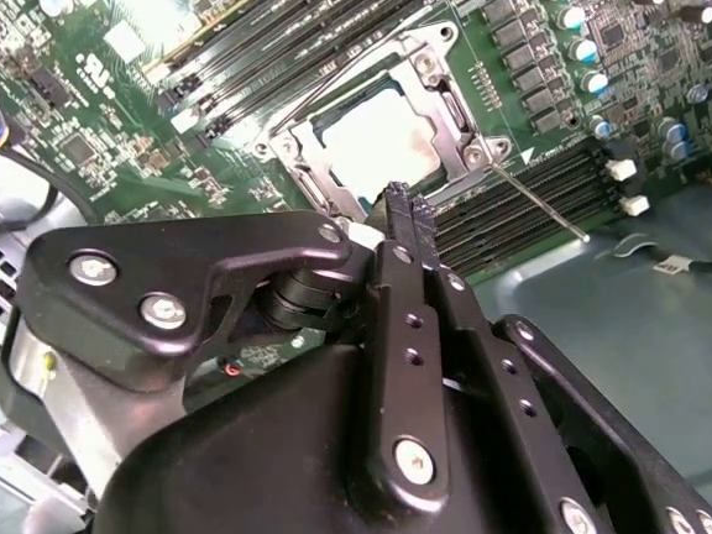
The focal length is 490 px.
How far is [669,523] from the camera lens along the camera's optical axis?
0.076 m

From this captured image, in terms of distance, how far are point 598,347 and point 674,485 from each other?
0.117 metres

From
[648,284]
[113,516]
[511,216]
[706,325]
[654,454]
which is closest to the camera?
[113,516]

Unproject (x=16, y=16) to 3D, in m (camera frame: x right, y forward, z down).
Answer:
(-0.139, 0.197, -0.103)

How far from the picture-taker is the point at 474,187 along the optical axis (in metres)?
0.231

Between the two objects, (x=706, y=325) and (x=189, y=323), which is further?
(x=706, y=325)

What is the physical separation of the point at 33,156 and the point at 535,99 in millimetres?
229

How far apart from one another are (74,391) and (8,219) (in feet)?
0.796

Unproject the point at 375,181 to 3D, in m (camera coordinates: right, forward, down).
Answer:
(0.009, 0.223, -0.039)

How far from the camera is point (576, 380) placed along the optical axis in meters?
0.107

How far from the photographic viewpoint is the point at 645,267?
0.210 metres

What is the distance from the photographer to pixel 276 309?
0.107 metres

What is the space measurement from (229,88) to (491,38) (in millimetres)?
111

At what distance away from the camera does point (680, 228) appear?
8.38 inches

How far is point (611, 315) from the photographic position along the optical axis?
0.204 m

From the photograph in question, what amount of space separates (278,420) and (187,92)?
0.174m

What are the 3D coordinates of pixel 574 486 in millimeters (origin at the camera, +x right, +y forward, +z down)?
(32, 71, 32)

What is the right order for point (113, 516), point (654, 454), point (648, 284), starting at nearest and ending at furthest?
point (113, 516) < point (654, 454) < point (648, 284)

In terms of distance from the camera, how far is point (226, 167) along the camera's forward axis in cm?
23.0

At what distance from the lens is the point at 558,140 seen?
0.218 meters

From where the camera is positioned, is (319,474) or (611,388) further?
(611,388)

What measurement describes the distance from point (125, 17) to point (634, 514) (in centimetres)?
23.1

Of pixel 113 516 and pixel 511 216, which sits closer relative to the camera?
pixel 113 516
